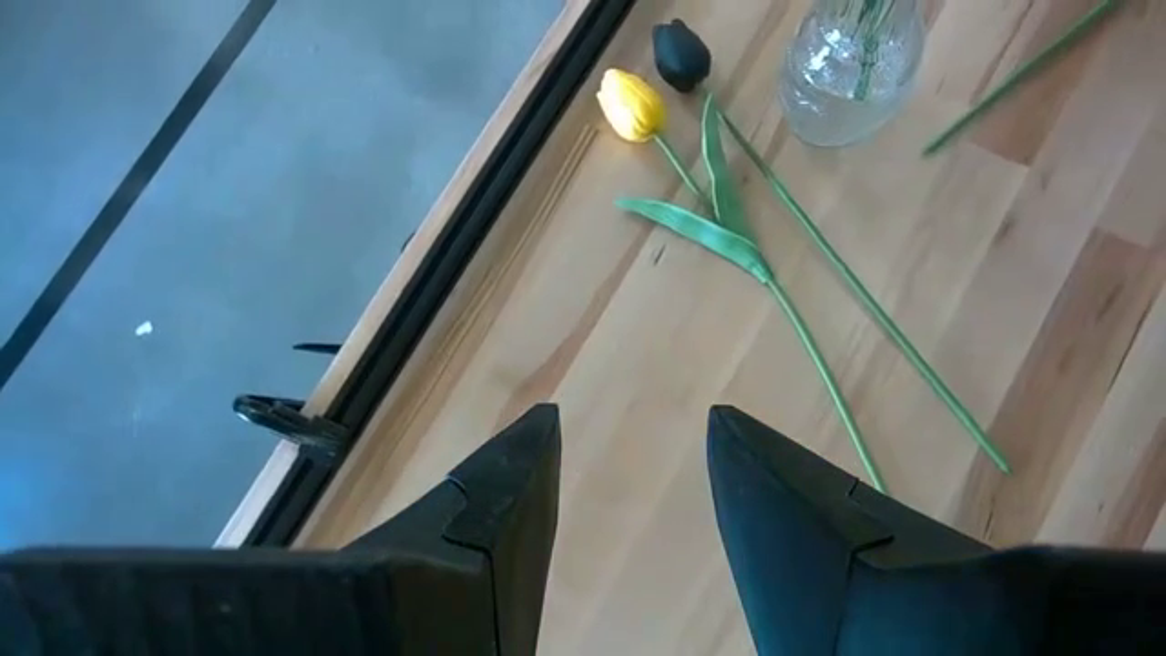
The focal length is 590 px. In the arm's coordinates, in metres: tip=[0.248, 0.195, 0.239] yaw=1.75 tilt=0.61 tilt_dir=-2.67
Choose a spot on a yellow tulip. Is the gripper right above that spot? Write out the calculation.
Yellow tulip: pixel (633, 106)
Going straight down, the gripper lands at: (689, 463)
Error right in the image: about -0.025 m
Error up in the image: about 0.216 m
Image right, in the arm's axes = (cos(yaw), sin(yaw)) = (cos(1.75), sin(1.75)) = (-0.178, 0.984)
Image up, in the arm's axes = (-sin(yaw), cos(yaw)) = (-0.984, -0.178)
Move = error right * image right + error up * image up = -0.025 * (-0.178, 0.984) + 0.216 * (-0.984, -0.178) = (-0.208, -0.063) m
Target = tip + move = (0.248, 0.195) + (-0.208, -0.063) = (0.040, 0.132) m
Distance to move = sqrt((-0.208)^2 + (-0.063)^2) = 0.217 m
Lined up (within 0.02 m)? 0.217 >= 0.02, so no
